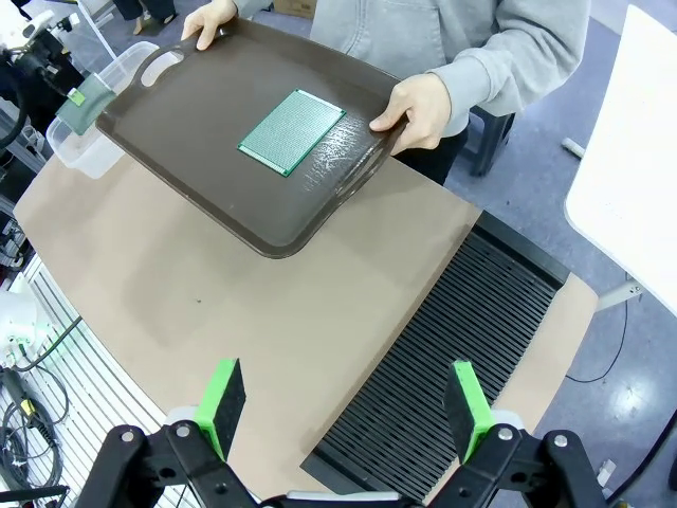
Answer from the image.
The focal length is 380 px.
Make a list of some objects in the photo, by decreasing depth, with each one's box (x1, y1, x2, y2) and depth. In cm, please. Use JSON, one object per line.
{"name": "clear plastic container", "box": [47, 41, 179, 179], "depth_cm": 63.2}
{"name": "white table", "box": [565, 5, 677, 314], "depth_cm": 62.9}
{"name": "green perforated circuit board", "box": [238, 90, 345, 177], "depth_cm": 46.1}

